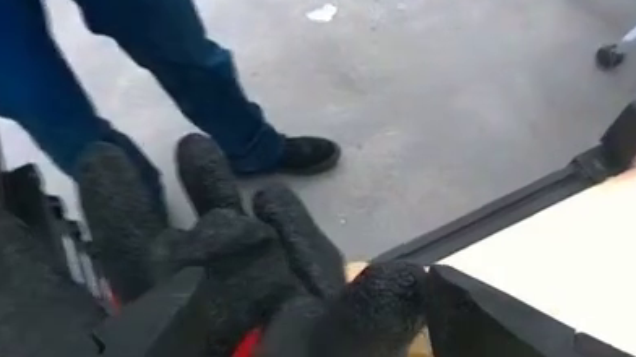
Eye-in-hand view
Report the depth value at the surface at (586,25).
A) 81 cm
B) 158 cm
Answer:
B)
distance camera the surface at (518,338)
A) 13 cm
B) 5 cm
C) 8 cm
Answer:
C)
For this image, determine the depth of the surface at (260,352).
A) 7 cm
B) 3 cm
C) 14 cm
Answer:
C)
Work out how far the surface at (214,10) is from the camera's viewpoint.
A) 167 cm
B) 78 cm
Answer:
A)
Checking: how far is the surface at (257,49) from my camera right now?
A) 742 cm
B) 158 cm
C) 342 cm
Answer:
B)
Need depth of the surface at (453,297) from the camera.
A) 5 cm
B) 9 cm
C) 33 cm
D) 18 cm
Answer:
B)
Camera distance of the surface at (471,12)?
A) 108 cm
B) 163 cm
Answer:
B)
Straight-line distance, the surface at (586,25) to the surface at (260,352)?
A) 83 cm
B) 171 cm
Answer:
B)
